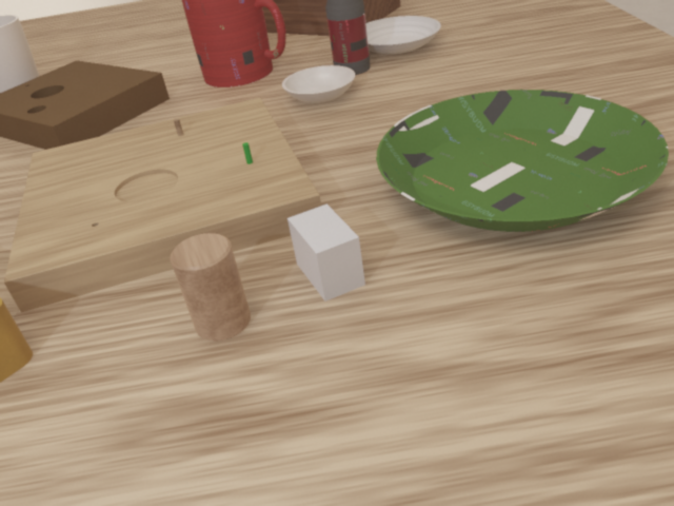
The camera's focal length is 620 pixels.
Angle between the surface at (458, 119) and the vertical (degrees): 46
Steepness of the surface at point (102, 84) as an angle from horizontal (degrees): 0
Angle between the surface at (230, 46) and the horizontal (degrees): 89
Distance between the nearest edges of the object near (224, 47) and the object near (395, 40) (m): 0.084
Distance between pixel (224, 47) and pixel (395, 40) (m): 0.214
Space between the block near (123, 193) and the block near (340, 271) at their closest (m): 0.032
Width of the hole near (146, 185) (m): 0.051
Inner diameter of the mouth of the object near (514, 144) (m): 0.204
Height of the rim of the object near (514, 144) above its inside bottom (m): 0.025
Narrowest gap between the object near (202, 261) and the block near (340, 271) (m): 0.045
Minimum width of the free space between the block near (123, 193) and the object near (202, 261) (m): 0.056
